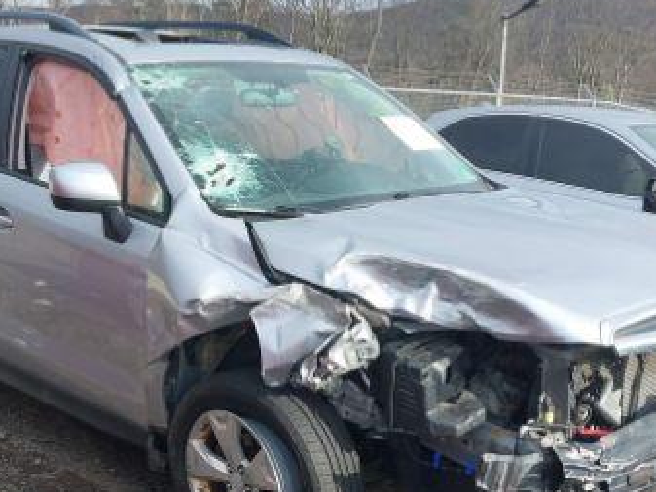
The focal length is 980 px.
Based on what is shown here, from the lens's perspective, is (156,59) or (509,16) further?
(509,16)

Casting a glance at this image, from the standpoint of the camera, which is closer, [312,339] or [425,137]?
[312,339]

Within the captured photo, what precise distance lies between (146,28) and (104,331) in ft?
5.42

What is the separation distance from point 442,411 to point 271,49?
2315mm

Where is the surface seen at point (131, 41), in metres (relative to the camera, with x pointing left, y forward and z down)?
(0.86, 4.30, -0.89)

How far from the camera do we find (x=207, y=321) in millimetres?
3409

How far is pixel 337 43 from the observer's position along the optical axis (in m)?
43.8

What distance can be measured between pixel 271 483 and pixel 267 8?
127ft

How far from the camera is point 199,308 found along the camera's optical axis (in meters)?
3.40

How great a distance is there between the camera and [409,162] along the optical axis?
4434 mm

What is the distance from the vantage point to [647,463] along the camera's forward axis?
3.12 metres

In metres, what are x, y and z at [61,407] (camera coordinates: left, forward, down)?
(1.16, 4.17, 0.70)

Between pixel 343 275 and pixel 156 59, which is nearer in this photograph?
pixel 343 275

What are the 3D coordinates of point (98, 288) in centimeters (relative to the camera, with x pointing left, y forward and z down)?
(90, 377, 17)

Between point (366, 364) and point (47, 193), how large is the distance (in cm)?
169

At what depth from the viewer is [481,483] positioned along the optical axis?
2924 millimetres

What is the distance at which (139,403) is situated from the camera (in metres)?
3.75

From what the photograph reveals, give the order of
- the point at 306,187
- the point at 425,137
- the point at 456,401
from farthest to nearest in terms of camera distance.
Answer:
the point at 425,137 > the point at 306,187 > the point at 456,401

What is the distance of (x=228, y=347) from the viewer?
11.6ft

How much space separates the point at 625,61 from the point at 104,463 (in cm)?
4275

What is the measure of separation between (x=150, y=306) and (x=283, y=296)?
0.60 m

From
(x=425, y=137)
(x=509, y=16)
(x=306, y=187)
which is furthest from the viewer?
(x=509, y=16)

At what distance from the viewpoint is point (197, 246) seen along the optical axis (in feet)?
11.4
